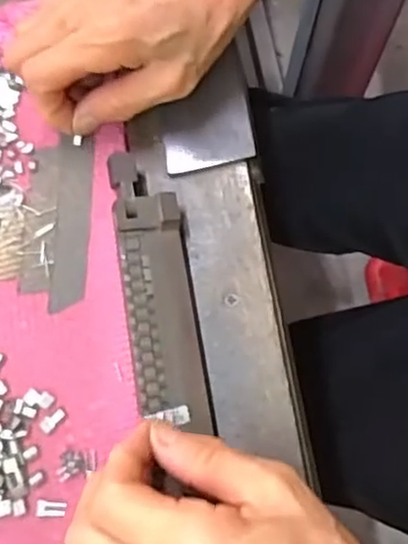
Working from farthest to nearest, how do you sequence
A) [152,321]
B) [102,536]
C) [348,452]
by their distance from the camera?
[348,452] → [152,321] → [102,536]

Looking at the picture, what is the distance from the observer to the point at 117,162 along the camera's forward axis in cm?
34.6

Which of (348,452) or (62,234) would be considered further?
(348,452)

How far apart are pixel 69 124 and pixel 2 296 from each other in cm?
9.5

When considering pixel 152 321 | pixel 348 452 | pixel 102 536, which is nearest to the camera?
pixel 102 536

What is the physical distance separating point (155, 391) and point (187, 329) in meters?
0.033

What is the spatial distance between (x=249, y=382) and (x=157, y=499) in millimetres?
86

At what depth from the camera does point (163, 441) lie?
289 mm

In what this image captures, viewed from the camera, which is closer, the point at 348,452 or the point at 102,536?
the point at 102,536

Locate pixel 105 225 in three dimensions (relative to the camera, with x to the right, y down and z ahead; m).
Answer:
(-0.051, -0.026, 0.349)

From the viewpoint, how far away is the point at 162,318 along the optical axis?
0.328m

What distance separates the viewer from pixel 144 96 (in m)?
0.326

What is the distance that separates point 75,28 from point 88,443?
198 mm

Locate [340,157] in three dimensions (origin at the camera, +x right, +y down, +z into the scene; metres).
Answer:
(0.101, -0.085, 0.463)

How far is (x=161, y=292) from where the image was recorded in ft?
1.084

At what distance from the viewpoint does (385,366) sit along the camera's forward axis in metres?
0.491

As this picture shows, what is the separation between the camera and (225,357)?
0.337 metres

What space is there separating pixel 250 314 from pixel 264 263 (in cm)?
2.8

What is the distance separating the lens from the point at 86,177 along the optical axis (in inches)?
14.04

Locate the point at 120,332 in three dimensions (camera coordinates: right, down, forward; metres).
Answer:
(-0.040, 0.029, 0.338)

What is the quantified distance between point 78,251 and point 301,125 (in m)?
0.216

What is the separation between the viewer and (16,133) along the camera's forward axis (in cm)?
36.6
